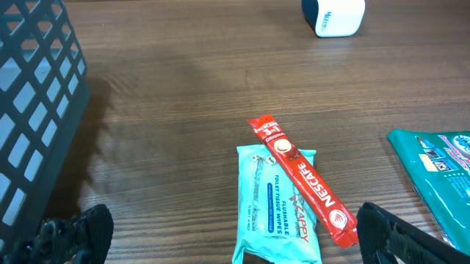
how far do I still have to push forward to be even with the red stick packet seen at (338, 220) -> 7.5 cm
how far do I still have to push forward to be even with the mint wipes packet seen at (276, 235) -> 6.3 cm
From the wrist camera, does the mint wipes packet seen at (276, 235) show up left or right of the gripper? -> right
Give the lateral move that would center the gripper on the red stick packet seen at (338, 220). -> right by 8.7 cm
Up or down relative to the camera picture to get the arm pointing at the red stick packet seen at (338, 220)? -> down
